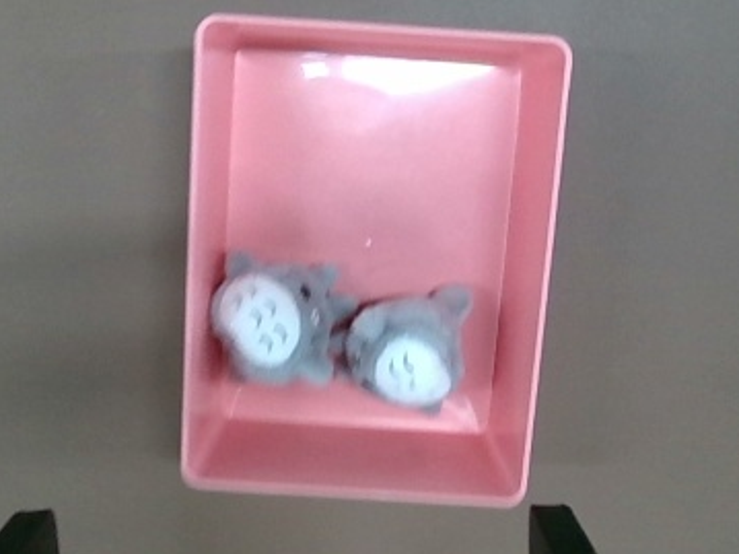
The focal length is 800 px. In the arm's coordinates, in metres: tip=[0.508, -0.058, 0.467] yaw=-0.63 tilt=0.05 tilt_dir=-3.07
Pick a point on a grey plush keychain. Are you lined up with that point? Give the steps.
Grey plush keychain: pixel (274, 314)
Going straight down, the gripper lands at: (347, 220)
Gap right in the picture ≈ -0.051 m
Gap up in the picture ≈ -0.058 m
Picture right, in the arm's axes = (cos(yaw), sin(yaw)) = (cos(-0.63), sin(-0.63)) = (0.808, -0.589)
Picture up, in the arm's axes = (-sin(yaw), cos(yaw)) = (0.589, 0.808)
Move = gap right × picture right + gap up × picture up = -0.051 × (0.808, -0.589) + (-0.058) × (0.589, 0.808) = (-0.075, -0.017) m
Goal = tip + move = (0.508, -0.058) + (-0.075, -0.017) = (0.433, -0.075) m
Length of the move = √((-0.075)² + (-0.017)²) = 0.077 m
Lined up (within 0.02 m)? 0.077 ≥ 0.02, so no
